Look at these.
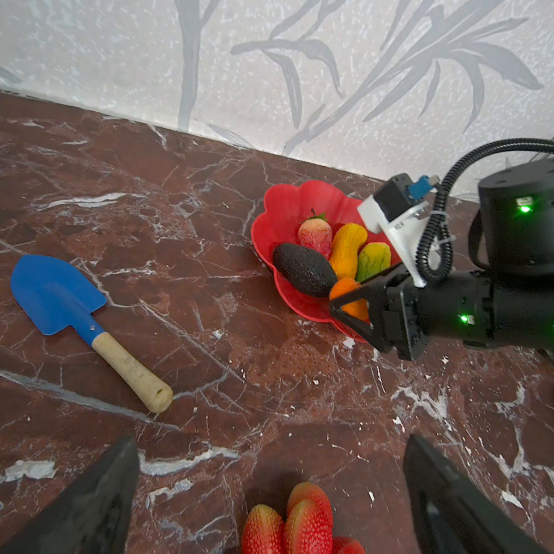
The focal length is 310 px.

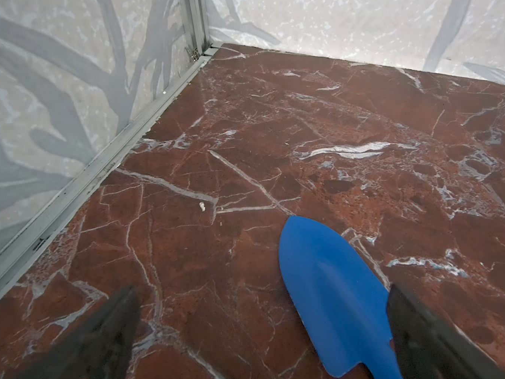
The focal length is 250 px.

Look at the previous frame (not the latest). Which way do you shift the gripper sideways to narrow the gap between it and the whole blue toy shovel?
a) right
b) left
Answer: b) left
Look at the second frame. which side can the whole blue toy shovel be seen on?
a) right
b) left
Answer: a) right
